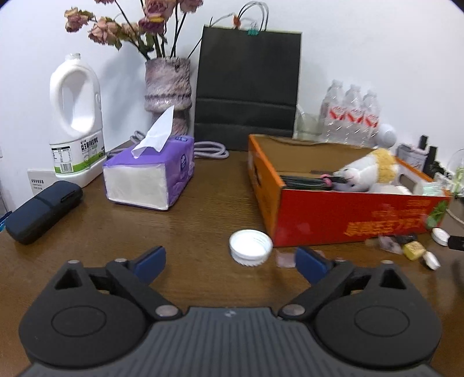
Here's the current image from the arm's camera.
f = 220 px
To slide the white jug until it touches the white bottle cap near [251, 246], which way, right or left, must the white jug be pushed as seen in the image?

right

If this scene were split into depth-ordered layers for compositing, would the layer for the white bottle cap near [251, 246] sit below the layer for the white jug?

no

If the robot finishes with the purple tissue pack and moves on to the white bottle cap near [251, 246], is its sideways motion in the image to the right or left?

right

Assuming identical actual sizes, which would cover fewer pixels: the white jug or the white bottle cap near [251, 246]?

the white jug

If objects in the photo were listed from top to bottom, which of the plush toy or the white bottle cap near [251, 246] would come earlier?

the plush toy

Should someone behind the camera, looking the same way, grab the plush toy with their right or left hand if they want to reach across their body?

left

